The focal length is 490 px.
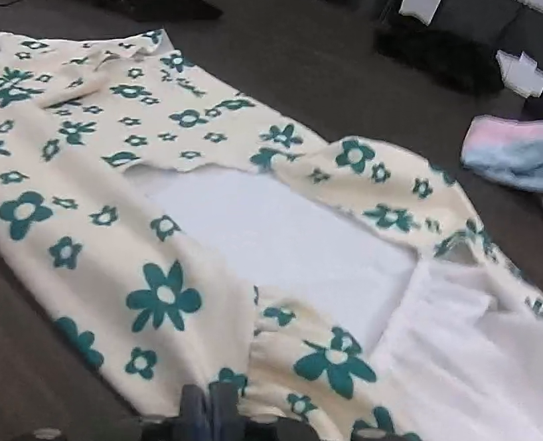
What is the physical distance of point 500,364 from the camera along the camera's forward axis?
212 millimetres

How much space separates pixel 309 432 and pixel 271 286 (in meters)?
0.14

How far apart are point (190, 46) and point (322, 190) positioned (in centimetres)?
30.9

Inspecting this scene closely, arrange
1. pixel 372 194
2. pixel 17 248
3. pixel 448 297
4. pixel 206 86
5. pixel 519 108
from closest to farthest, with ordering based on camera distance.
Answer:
pixel 17 248
pixel 448 297
pixel 372 194
pixel 206 86
pixel 519 108

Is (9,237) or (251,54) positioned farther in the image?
(251,54)

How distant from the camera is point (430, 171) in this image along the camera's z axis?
0.32m

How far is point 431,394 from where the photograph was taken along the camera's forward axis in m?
0.19

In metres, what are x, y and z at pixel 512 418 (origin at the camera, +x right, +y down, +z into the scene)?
(0.110, 0.083, 0.188)

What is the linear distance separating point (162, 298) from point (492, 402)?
0.15 meters

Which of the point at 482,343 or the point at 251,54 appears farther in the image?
the point at 251,54

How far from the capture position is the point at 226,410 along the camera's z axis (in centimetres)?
10.8

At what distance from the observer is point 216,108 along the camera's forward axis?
0.38 metres

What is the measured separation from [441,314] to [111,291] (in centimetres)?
15.6

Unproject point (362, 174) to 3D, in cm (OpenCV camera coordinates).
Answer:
(5.7, -2.9, 30.6)

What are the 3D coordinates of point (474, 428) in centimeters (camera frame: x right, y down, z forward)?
(8.8, 8.4, 18.3)

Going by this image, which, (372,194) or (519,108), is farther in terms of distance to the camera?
(519,108)

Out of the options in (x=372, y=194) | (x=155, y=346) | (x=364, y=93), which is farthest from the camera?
(x=364, y=93)

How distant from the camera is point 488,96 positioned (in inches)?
28.98

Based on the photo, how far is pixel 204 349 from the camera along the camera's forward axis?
164mm

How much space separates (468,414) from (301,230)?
135 mm

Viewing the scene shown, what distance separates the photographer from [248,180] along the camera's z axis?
306 millimetres

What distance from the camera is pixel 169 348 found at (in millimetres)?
162

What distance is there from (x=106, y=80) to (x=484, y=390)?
347mm
